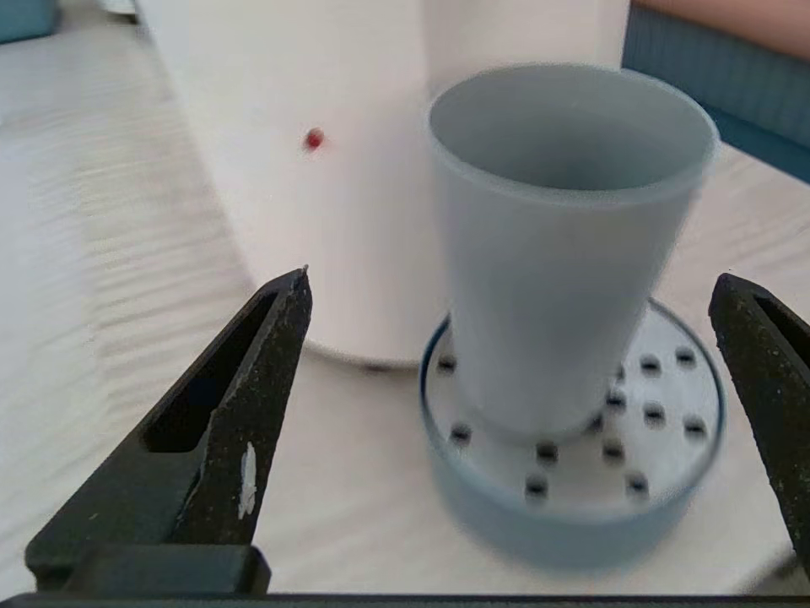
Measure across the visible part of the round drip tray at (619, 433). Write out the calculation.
Physical size ≈ 12.0 cm
Edges: (432, 452), (722, 424)
Apparent size = √((722 − 432)² + (452 − 424)²) = 291 px
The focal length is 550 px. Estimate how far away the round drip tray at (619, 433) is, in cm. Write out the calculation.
Distance from the camera = focal length × physical size / apparent size = 550 × 12.0 / 291 = 22.7 cm
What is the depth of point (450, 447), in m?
0.223
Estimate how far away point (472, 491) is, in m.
0.220
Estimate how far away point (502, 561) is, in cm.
23.6
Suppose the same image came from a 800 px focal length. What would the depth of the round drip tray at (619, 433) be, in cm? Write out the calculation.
Distance from the camera = focal length × physical size / apparent size = 800 × 12.0 / 291 = 33.0 cm
